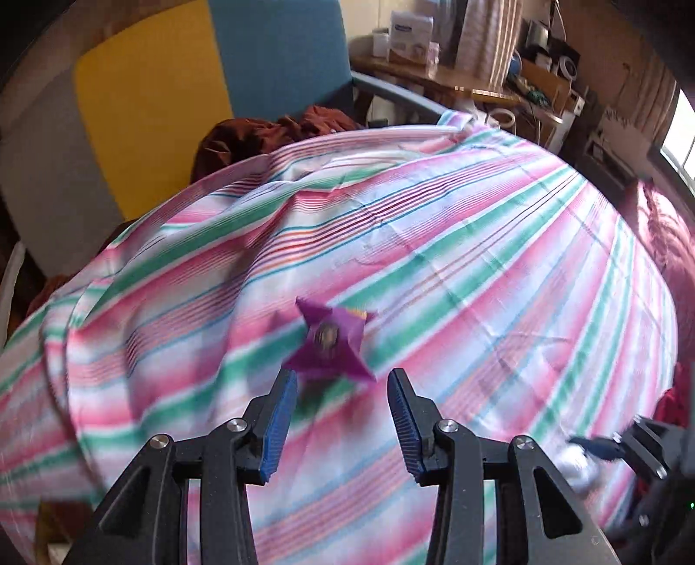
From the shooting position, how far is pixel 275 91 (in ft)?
1.75

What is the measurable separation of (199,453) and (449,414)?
15.9 cm

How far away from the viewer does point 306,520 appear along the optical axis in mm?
127

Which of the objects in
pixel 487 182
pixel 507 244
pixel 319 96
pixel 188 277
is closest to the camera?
pixel 188 277

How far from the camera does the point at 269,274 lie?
0.657 feet

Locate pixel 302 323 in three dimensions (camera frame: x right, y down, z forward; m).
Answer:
(-0.029, 0.015, 0.197)

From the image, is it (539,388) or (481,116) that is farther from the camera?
(481,116)

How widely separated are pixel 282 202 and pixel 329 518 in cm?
24.8

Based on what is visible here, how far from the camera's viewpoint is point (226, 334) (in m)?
0.19

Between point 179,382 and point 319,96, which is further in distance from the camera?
point 319,96

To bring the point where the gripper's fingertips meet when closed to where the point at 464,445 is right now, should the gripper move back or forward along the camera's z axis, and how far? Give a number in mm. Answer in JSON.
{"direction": "back", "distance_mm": 66}

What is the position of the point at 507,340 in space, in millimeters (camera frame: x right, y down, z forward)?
(141, 32, 196)

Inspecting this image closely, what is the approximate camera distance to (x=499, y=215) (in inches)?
10.77

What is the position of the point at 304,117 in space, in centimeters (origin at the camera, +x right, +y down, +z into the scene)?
(-6.9, -34.1, 40.2)

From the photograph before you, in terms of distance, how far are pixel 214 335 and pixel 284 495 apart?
126 millimetres

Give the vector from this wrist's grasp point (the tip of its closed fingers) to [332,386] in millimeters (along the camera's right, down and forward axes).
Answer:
(-6, 22, 45)

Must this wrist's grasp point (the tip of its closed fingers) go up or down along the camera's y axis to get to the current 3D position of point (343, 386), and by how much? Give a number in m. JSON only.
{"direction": "down", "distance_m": 0.021}

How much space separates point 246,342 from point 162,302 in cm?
9.8

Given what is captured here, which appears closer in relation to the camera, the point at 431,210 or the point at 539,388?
the point at 539,388

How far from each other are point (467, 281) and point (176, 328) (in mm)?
254

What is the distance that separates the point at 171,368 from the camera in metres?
0.17

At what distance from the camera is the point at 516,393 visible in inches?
6.78

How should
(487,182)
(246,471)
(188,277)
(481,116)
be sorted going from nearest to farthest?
1. (246,471)
2. (188,277)
3. (487,182)
4. (481,116)

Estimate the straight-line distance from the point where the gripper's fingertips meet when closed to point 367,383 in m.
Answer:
0.05

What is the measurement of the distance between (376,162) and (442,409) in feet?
0.93

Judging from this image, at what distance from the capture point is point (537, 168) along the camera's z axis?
0.36 metres

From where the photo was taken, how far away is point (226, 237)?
0.683 ft
